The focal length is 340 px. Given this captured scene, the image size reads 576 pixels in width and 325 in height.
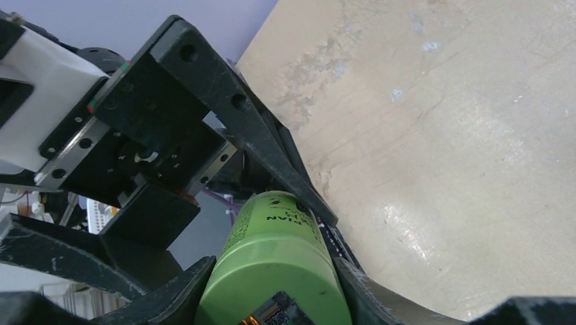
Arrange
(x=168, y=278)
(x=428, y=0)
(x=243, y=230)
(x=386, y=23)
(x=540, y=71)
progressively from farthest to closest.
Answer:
(x=386, y=23) → (x=428, y=0) → (x=540, y=71) → (x=168, y=278) → (x=243, y=230)

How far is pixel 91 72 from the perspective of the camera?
153 mm

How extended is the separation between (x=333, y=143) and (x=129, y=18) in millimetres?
417

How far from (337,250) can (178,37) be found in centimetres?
38.6

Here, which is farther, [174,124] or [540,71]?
[540,71]

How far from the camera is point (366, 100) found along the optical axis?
1.560 ft

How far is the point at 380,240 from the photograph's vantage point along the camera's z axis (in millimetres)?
428

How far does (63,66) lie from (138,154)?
0.060m

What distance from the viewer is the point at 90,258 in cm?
16.3

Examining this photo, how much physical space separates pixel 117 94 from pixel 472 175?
356 millimetres

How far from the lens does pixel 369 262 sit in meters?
0.432

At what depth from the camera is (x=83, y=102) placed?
0.153 meters

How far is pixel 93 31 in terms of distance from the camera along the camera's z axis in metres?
0.569

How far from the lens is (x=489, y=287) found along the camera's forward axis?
0.339 m

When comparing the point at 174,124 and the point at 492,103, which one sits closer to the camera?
the point at 174,124

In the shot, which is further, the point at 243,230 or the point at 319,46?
the point at 319,46

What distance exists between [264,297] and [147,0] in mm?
618

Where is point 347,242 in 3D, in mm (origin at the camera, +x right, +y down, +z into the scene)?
(81, 109, 459)

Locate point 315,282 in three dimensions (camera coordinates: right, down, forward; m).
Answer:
(0.008, 0.034, 0.095)

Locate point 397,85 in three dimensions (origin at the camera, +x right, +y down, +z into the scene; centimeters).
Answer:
(14.4, -10.2, 44.8)

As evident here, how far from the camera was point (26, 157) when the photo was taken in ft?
0.501

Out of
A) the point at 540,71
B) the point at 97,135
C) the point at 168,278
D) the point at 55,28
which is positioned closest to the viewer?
the point at 97,135

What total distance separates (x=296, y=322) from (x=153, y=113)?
12.1 cm
